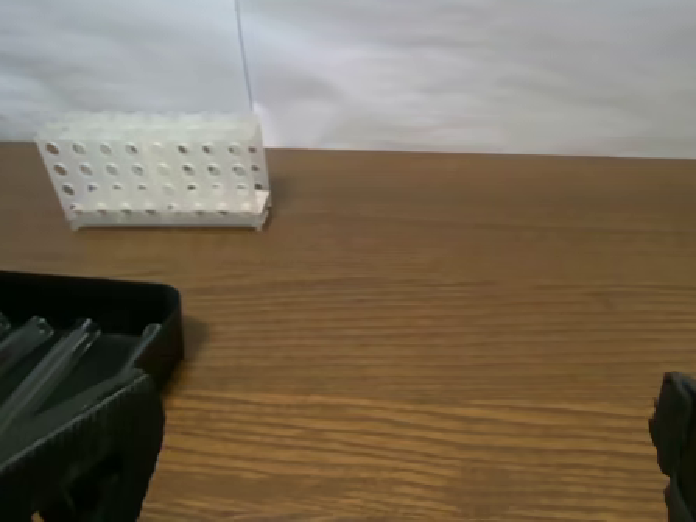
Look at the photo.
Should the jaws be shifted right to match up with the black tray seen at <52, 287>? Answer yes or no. no
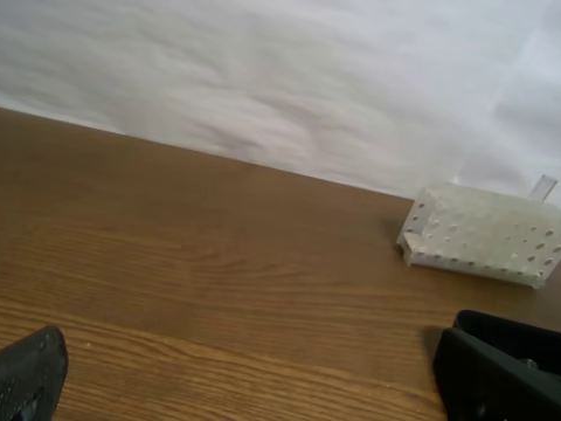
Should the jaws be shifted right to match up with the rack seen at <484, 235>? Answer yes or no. yes
